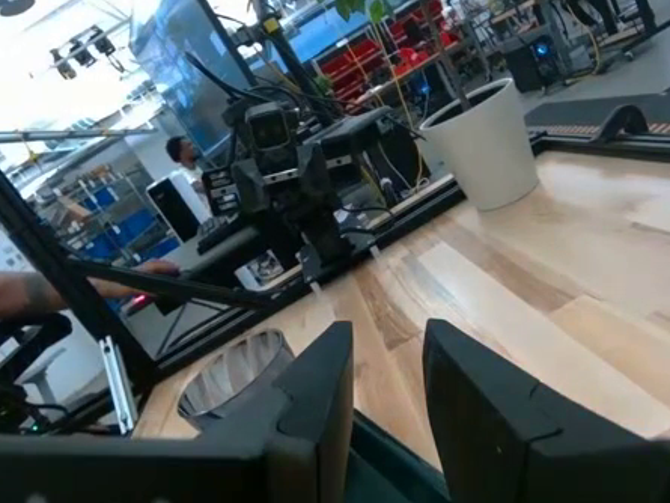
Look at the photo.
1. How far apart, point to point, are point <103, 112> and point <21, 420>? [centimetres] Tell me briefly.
Measured in 3D, the distance from point <103, 112> to point <21, 420> is 476.9 centimetres.
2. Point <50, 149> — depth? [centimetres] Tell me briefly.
The estimated depth of point <50, 149> from the camera is 480.0 centimetres.
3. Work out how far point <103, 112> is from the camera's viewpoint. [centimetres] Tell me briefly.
Point <103, 112> is at a depth of 491.5 centimetres.
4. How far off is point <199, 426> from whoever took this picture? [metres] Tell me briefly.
Point <199, 426> has a depth from the camera of 0.364 metres.
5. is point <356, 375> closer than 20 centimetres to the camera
no
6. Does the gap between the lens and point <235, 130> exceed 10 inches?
yes
